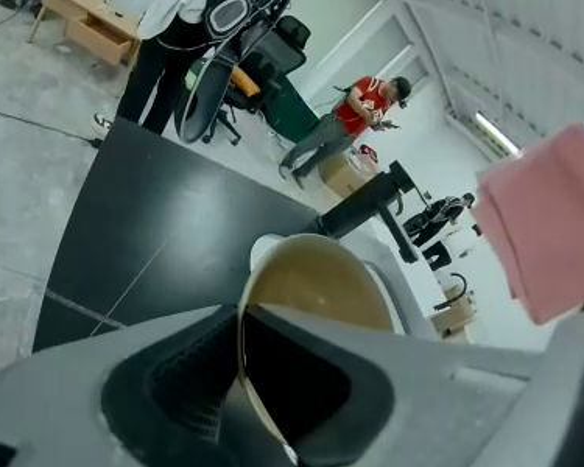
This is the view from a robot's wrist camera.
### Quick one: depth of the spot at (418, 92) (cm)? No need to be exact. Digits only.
387

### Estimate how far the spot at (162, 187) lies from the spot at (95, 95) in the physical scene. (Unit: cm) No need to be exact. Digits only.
152

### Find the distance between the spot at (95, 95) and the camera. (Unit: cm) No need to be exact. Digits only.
96

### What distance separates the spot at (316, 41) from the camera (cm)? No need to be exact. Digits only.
268

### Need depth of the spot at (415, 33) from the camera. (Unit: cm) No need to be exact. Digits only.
291

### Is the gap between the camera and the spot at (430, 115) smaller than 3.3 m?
No.

